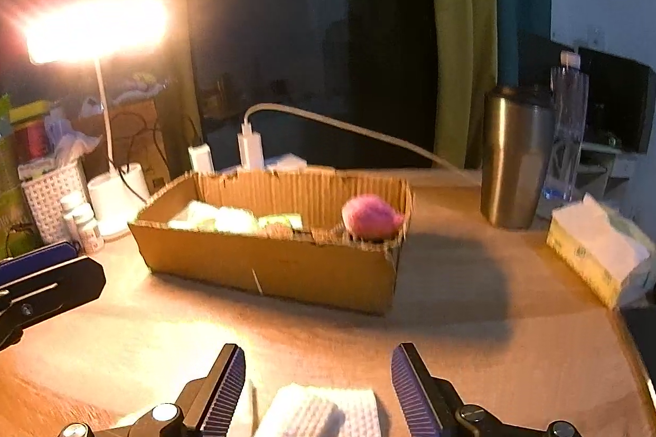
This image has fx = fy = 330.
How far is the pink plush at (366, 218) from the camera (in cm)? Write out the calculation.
Physical size ≈ 4.8 cm
Opposite edges: (342, 218), (404, 218)
Size in the image = 404 - 342 = 62 px
Distance from the camera = focal length · physical size / size in the image = 330 · 4.8 / 62 = 25.5 cm
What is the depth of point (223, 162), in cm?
71.0
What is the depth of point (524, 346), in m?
0.204
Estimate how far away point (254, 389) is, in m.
0.202
